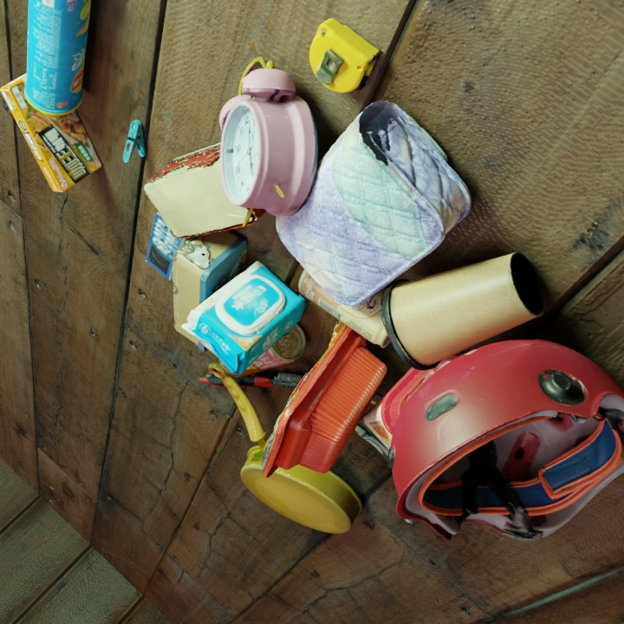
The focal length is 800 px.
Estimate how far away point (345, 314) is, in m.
0.842
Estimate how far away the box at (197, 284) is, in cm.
104.0
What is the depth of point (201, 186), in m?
0.878
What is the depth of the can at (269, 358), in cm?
107.4
